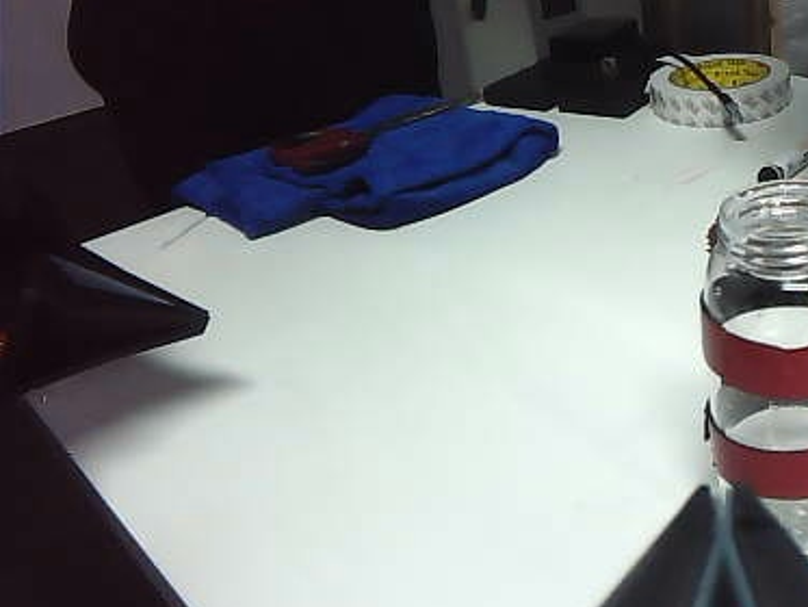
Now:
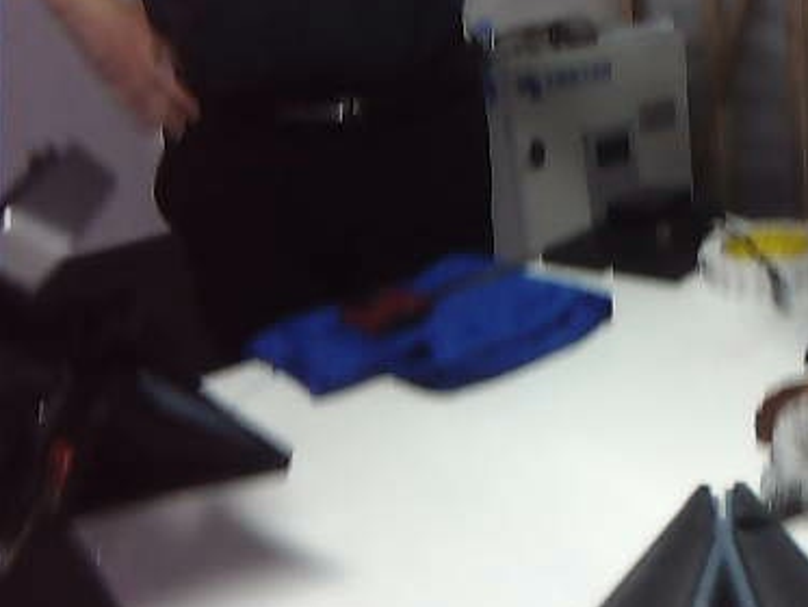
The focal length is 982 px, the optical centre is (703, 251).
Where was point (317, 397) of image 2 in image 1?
[249, 241]
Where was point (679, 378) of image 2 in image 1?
[629, 205]
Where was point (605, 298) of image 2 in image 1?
[550, 128]
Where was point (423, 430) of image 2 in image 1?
[365, 265]
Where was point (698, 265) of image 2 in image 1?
[647, 97]
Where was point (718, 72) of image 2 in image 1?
out of view
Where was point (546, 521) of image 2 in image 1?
[496, 343]
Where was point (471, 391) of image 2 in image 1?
[414, 226]
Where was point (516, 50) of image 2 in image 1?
out of view
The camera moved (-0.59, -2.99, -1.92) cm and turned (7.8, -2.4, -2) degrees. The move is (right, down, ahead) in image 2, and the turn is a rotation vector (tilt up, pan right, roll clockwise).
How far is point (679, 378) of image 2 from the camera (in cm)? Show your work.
In image 1: (629, 205)
Lens distortion: small
With the camera's turn undone = (629, 205) rotated by (-7.8, 2.4, 2) degrees = (669, 337)
Disparity in y = 337 - 378 = -41 px
Pixels from centre = 337 - 251 = 86 px
Depth = (focal length × move down - pixels from centre × move ahead) / disparity = (982 × (-2.99) - 86 × (-1.92)) / (-41) = (-2936.18 - (-165.12)) / (-41) = -2771.06 / (-41) = 67.6 cm
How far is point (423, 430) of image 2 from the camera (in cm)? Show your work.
In image 1: (365, 265)
Lens distortion: small
With the camera's turn undone = (365, 265) rotated by (-7.8, 2.4, 2) degrees = (405, 388)
Disparity in y = 388 - 430 = -42 px
Pixels from centre = 388 - 251 = 137 px
Depth = (focal length × move down - pixels from centre × move ahead) / disparity = (982 × (-2.99) - 137 × (-1.92)) / (-42) = (-2936.18 - (-263.04)) / (-42) = -2673.14 / (-42) = 63.6 cm
